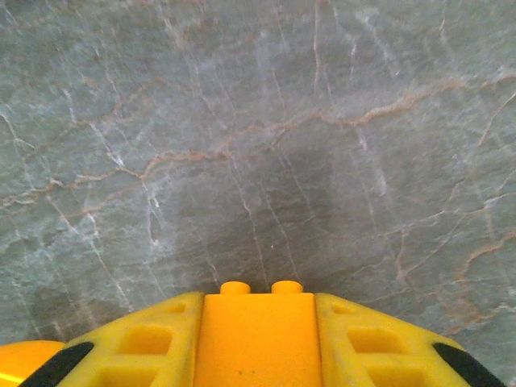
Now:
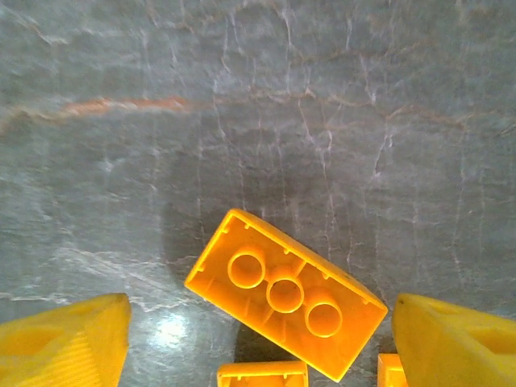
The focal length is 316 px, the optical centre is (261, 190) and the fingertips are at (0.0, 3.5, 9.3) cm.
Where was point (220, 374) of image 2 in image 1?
out of view
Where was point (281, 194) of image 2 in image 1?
[67, 300]
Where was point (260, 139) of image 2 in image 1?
[24, 250]
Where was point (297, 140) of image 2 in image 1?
[61, 237]
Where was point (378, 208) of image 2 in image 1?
[172, 278]
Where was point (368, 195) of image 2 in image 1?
[155, 268]
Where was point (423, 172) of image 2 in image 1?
[203, 221]
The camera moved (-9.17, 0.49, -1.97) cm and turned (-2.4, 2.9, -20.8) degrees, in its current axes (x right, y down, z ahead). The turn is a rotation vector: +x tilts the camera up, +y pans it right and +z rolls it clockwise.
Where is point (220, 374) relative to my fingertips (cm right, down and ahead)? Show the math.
In image 1: out of view, so can't triangulate
Depth ≈ 11.3 cm
Right of the camera = (x - centre x) * depth / focal length = (220 - 261) * 11.3 / 316 = -1.5 cm
Down from the camera = (y - centre y) * depth / focal length = (374 - 190) * 11.3 / 316 = 6.6 cm
Offset = (right, down, depth) - fingertips = (-1.5, 6.6, 11.3) - (0.0, 3.5, 9.3) = (-1.5, 3.1, 2.0) cm
If I closed now, would that point be between the fingertips? no
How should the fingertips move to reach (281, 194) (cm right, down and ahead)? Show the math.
In image 1: (67, 300)
Lens distortion: small
Corrected for the turn = (67, 300) rotated by (2.4, -2.9, 20.8) degrees = (21, 209)
Parallax in x = 21 - 281 = -260 px
Pixels from centre = 21 - 261 = -240 px
Depth = (focal length * move right - pixels from centre * move ahead) / parallax = (316 * (-9.17) - (-240) * (-1.97)) / (-260) = (-2897.72 - 472.8) / (-260) = -3370.52 / (-260) = 13.0 cm
Right of the camera = (x - centre x) * depth / focal length = (281 - 261) * 13.0 / 316 = 0.8 cm
Down from the camera = (y - centre y) * depth / focal length = (194 - 190) * 13.0 / 316 = 0.2 cm
Offset = (right, down, depth) - fingertips = (0.8, 0.2, 13.0) - (0.0, 3.5, 9.3) = (0.8, -3.3, 3.7) cm
If I closed now, would that point be between the fingertips? no
